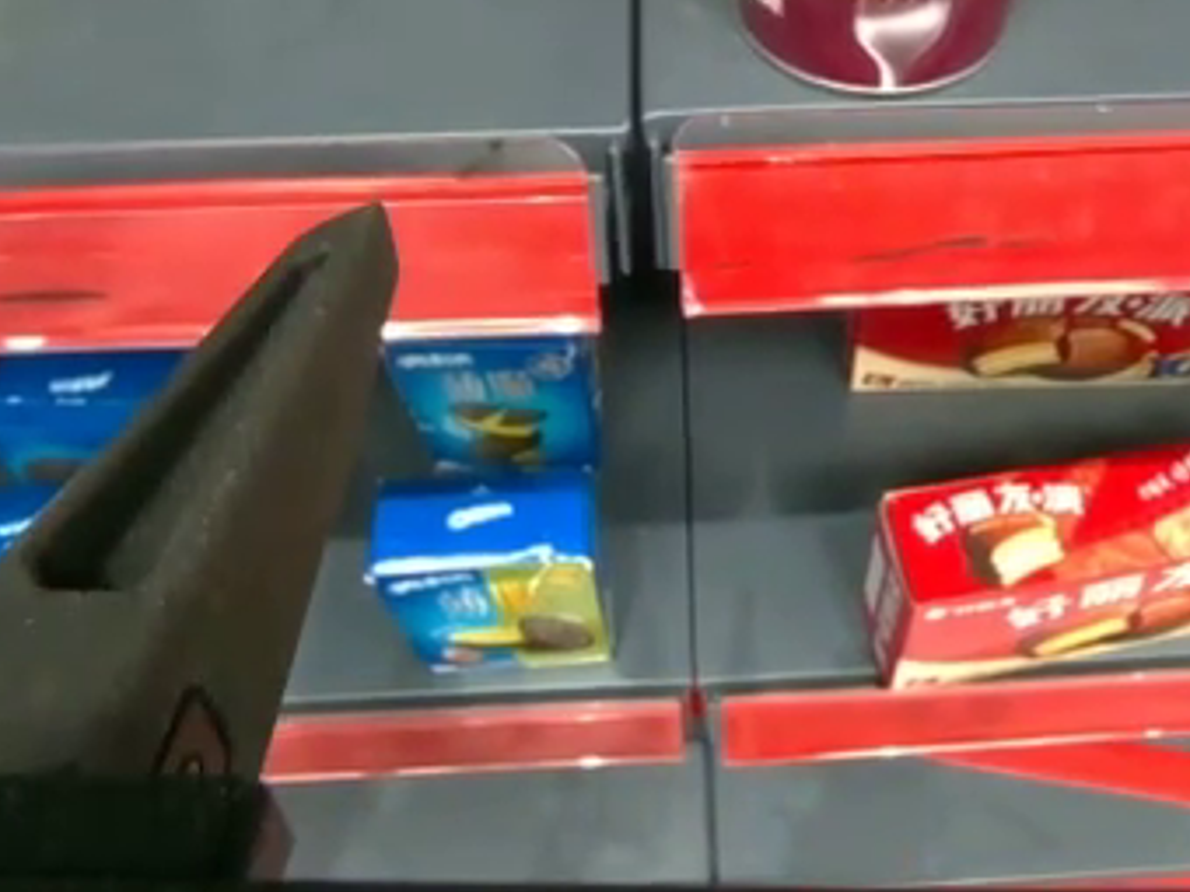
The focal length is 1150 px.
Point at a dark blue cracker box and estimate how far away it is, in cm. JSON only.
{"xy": [488, 561], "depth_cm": 47.0}
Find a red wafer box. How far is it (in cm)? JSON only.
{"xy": [1069, 561], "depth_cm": 49.3}
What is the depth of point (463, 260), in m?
0.259
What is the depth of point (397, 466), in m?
0.615
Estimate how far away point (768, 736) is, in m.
0.569
